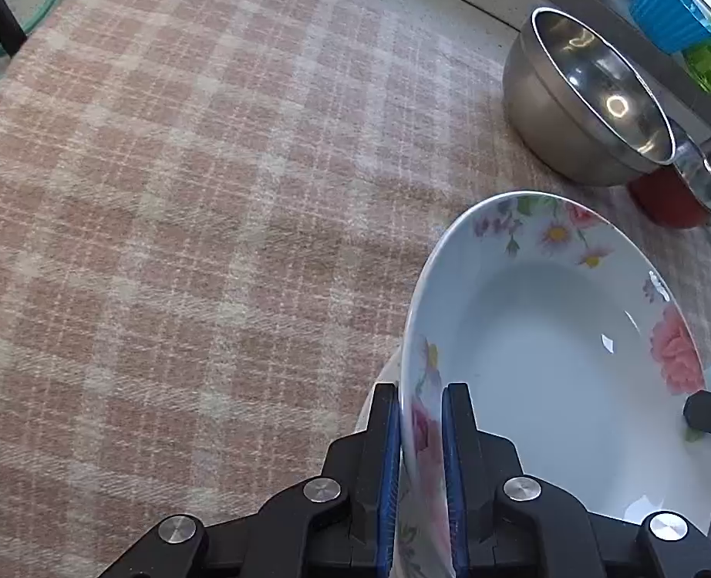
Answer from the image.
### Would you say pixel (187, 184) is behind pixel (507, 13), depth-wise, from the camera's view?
No

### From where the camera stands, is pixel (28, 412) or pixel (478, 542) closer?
Pixel (478, 542)

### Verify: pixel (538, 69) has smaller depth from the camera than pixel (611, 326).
No

